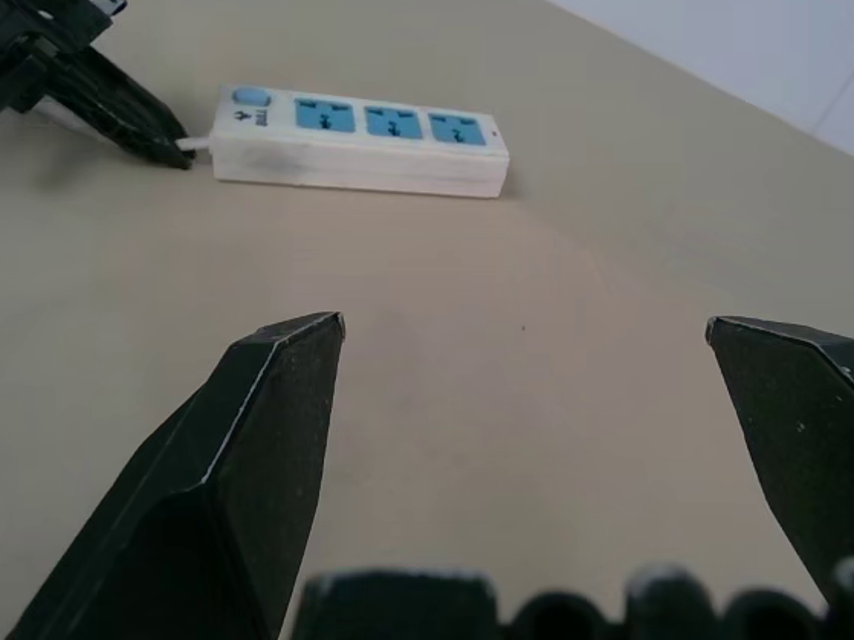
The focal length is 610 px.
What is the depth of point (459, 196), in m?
0.384
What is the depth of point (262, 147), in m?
0.330
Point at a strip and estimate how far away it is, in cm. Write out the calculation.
Pixel: (358, 142)
Opposite edges: (211, 131), (507, 151)
Span in the image = sqrt((507 - 211)^2 + (151 - 131)^2) = 297 px
True span ≈ 16.8 cm
Distance from the camera = focal length * true span / span in the image = 610 * 16.8 / 297 = 34.5 cm
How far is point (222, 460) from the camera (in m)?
0.059
